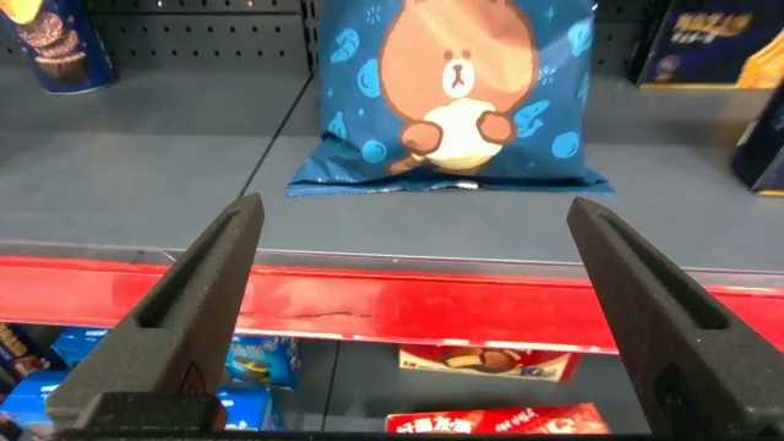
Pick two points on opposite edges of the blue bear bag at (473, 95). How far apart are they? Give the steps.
True span ≈ 15.3 cm
Endpoints: (321, 97), (587, 94)
Span in the image = √((587 − 321)² + (97 − 94)²) = 266 px
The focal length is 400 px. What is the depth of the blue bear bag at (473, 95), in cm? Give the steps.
Depth = focal length × true span ÷ span in the image = 400 × 15.3 ÷ 266 = 23.0 cm
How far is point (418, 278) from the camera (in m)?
0.207
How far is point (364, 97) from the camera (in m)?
0.224
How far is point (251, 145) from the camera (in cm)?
31.3
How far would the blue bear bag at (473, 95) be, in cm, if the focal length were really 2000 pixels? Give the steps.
Depth = focal length × true span ÷ span in the image = 2000 × 15.3 ÷ 266 = 115.0 cm
